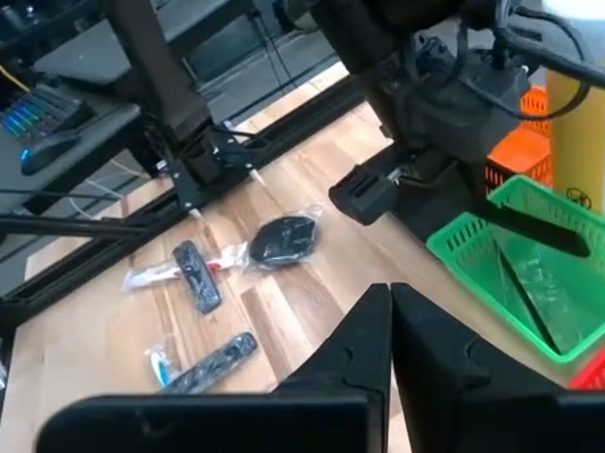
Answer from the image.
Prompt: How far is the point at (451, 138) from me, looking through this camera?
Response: About 0.257m from the camera.

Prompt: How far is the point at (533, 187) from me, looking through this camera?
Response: About 0.361m from the camera.

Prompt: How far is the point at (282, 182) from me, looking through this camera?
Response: About 0.642m from the camera.

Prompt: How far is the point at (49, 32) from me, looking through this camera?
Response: About 3.093m from the camera.

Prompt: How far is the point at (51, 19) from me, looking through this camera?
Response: About 3.080m from the camera.

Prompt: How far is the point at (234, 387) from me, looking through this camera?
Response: About 0.432m from the camera.

